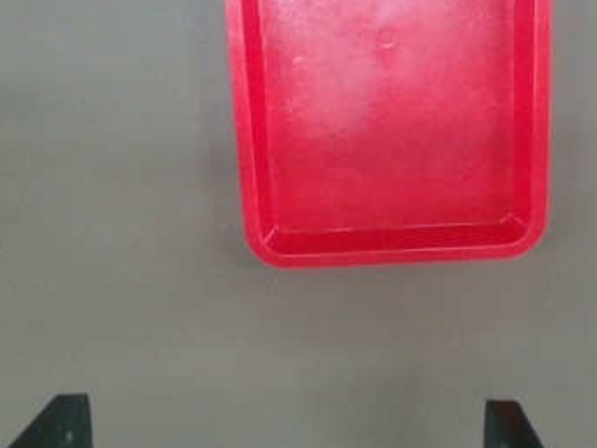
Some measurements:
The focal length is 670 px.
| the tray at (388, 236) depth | 23.9 inches |
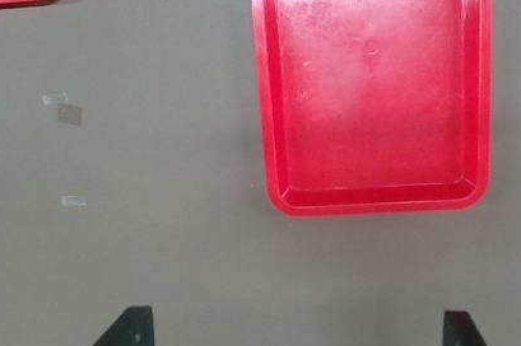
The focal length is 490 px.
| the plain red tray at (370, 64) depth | 23.0 inches |
